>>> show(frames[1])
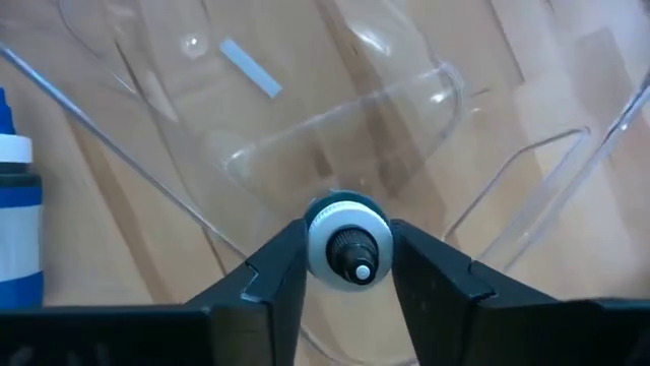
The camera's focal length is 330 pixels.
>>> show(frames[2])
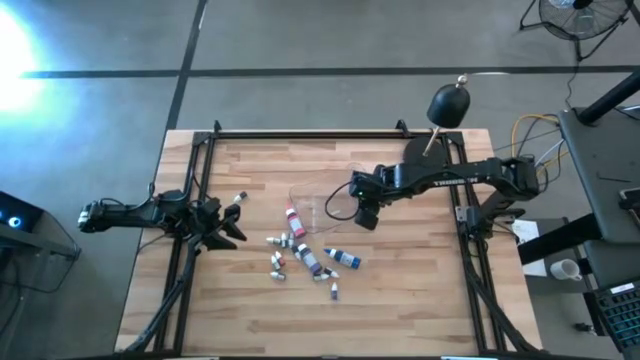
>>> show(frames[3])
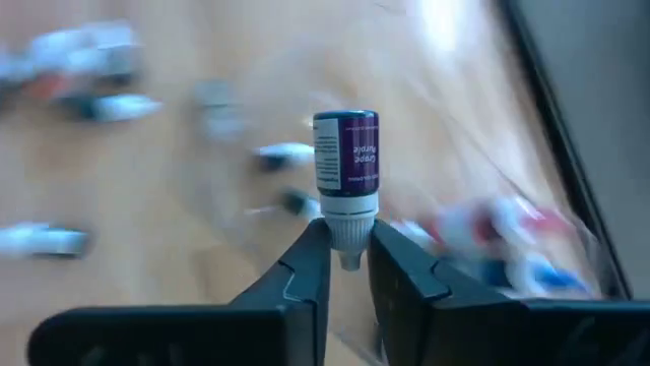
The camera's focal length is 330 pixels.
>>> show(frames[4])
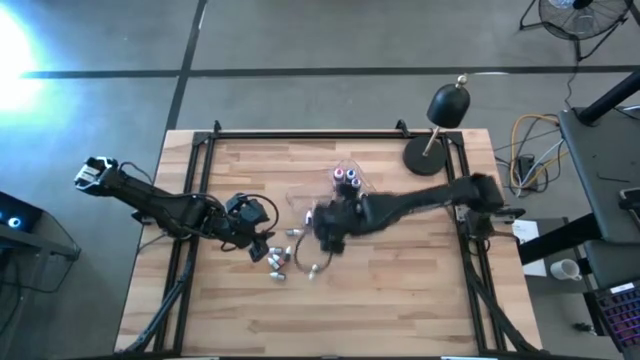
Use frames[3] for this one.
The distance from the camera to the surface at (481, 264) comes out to 24.8 centimeters.
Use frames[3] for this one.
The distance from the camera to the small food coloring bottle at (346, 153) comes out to 9.1 centimeters.
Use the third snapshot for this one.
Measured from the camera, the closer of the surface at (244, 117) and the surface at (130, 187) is the surface at (130, 187).
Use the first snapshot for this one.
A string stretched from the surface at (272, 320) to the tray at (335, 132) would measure 15.9 centimeters.
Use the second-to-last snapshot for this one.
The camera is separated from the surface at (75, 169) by 22.0 centimeters.
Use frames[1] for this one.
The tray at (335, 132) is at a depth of 20.8 centimeters.
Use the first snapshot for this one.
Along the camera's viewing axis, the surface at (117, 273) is 19.5 centimeters out.
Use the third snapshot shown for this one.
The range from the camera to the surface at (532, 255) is 22.0 centimeters.
